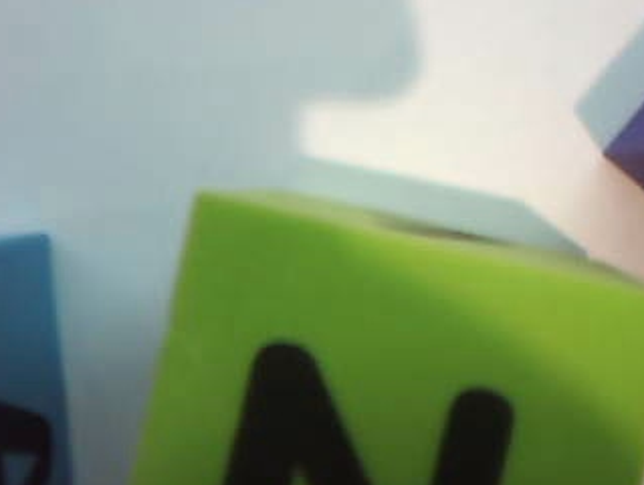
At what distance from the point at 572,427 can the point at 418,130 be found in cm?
6.2

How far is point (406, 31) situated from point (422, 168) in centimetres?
2.1

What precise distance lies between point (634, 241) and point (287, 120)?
0.187 feet

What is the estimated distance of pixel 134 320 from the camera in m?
0.142

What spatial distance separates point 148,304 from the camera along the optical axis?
141 mm

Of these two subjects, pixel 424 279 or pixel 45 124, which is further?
pixel 45 124

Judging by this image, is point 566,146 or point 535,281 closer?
point 535,281

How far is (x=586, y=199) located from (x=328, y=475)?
7.0 cm

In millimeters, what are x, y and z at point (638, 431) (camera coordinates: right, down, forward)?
(31, 19, 87)

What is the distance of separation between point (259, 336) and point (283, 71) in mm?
59

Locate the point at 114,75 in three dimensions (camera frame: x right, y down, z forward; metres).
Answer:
(-0.030, -0.024, 0.138)

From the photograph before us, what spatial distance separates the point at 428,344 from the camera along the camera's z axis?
0.088 meters

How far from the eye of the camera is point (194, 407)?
0.091 meters

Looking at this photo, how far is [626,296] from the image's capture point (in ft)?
0.286

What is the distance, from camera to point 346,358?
0.293ft

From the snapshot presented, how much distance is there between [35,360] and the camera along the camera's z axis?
0.430 feet

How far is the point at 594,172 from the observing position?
0.452ft

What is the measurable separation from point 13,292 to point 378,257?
0.058m

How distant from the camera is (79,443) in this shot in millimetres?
144

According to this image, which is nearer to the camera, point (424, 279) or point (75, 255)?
point (424, 279)

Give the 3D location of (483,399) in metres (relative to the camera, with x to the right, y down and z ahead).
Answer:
(0.016, 0.015, 0.088)
